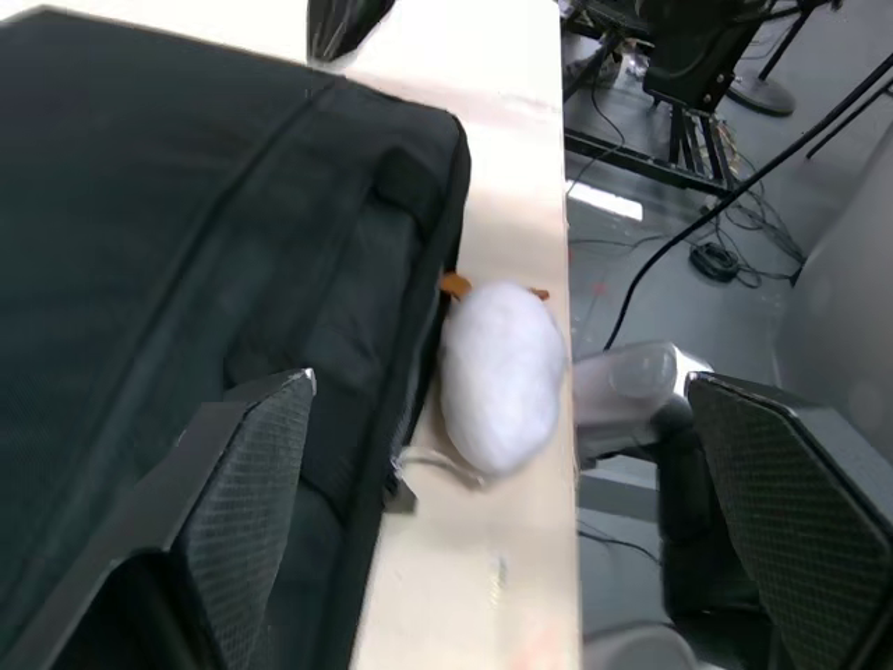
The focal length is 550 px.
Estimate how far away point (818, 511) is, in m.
0.067
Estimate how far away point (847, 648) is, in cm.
6.4
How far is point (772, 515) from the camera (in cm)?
7.6
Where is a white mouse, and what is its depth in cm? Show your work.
Position in the image: (504, 359)
Endpoints: (443, 378), (561, 378)
Size in the image = 561 - 443 = 118 px
Actual size ≈ 5.6 cm
Distance = focal length × actual size / size in the image = 550 × 5.6 / 118 = 26.1 cm
